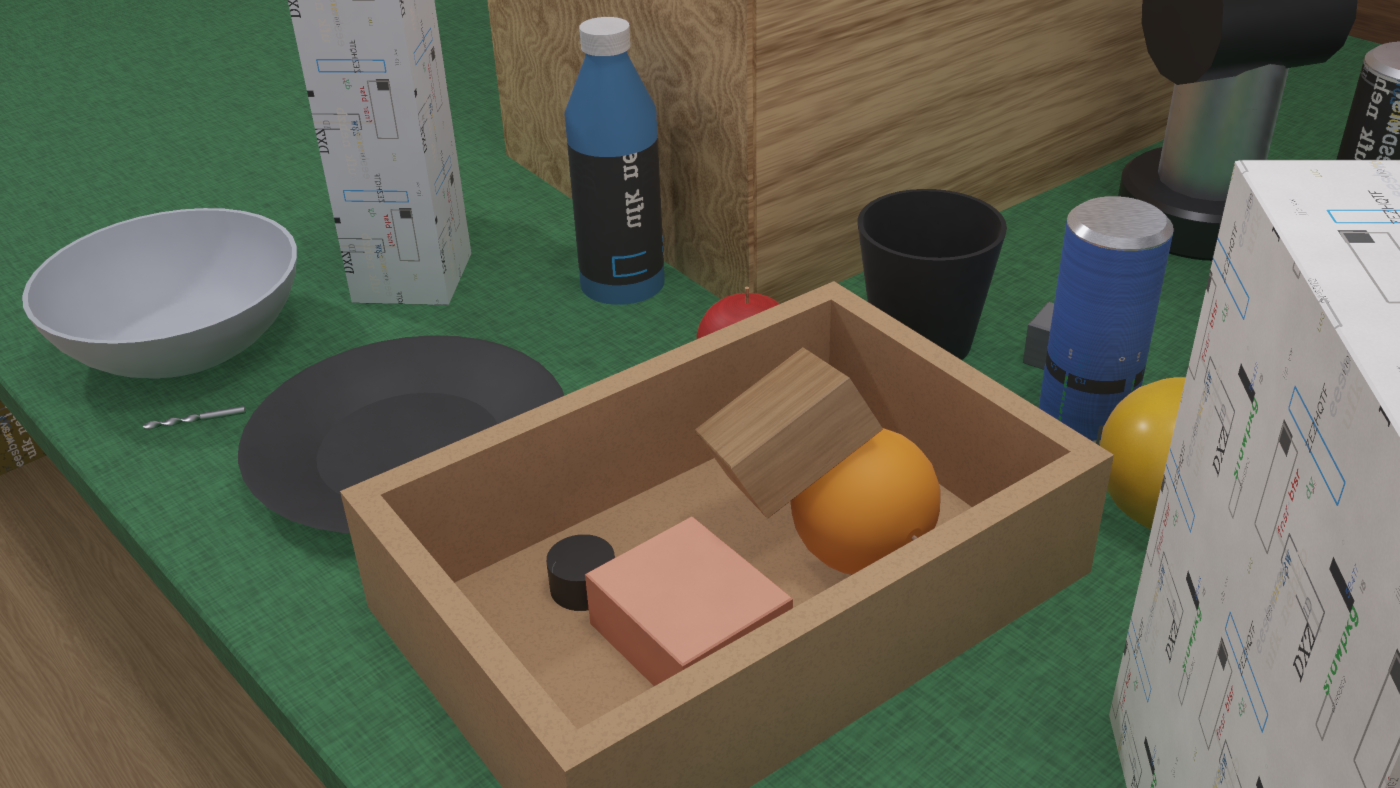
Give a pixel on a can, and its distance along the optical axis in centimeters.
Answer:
(1103, 309), 69.3 centimeters

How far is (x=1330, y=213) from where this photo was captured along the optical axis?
1.329 ft

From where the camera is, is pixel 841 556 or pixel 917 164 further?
pixel 917 164

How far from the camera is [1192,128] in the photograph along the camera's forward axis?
889 mm

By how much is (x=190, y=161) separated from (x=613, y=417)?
1.886 feet

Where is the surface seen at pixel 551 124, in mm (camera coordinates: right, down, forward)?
(-110, -199, 990)

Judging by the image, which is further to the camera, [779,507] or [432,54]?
[432,54]

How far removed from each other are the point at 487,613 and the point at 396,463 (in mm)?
135

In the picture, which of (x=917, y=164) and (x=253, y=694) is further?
(x=917, y=164)

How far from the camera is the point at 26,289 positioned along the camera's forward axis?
816 millimetres

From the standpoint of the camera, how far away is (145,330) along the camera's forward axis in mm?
868

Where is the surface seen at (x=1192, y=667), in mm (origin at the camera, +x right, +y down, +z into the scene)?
(175, 97, 476)

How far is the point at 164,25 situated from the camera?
1.33 meters

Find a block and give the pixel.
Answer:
(788, 430)

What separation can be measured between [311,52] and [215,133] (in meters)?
0.37

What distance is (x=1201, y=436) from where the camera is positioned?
468mm

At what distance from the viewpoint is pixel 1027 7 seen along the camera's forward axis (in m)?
0.89

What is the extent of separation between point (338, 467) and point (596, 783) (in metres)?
0.31

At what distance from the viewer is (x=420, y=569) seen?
22.65 inches
